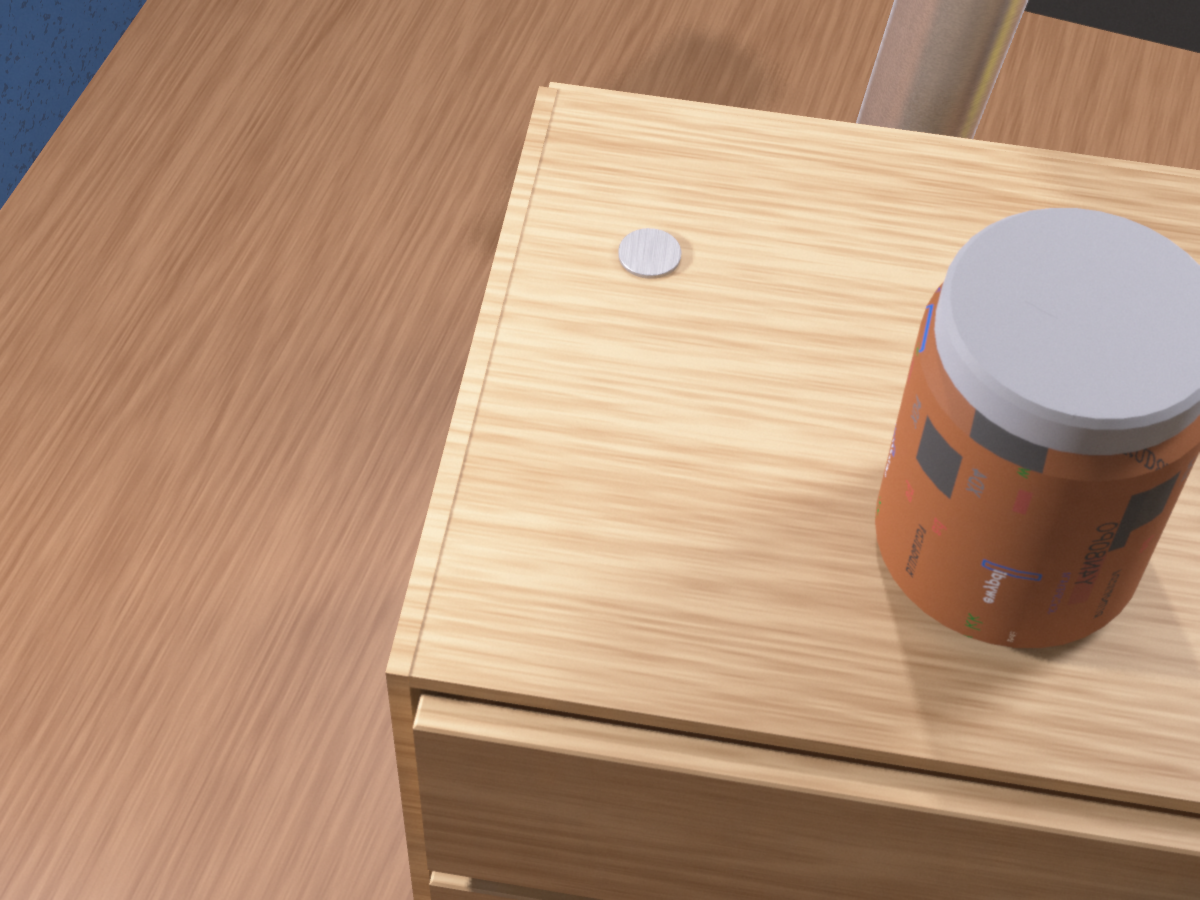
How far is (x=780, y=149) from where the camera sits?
715 millimetres

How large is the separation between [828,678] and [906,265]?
0.544 ft

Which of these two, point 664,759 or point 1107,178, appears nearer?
point 664,759

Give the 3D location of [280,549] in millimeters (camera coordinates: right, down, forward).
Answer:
(-163, 51, 1017)

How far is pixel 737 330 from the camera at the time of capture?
666 mm

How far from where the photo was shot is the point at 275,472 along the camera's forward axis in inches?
41.15

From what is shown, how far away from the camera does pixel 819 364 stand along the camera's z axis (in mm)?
658

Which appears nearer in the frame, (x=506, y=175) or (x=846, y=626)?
(x=846, y=626)

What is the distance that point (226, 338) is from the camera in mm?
1097

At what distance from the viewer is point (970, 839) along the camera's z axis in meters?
0.585

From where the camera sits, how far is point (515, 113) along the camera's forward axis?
1203 millimetres

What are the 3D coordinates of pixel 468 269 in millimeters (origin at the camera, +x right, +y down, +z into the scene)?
(-74, -102, 1130)

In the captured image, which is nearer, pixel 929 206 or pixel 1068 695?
pixel 1068 695

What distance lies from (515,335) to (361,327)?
1.490ft

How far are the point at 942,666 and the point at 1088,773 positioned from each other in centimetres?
5.2

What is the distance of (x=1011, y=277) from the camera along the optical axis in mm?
534

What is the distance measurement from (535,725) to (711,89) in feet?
2.314
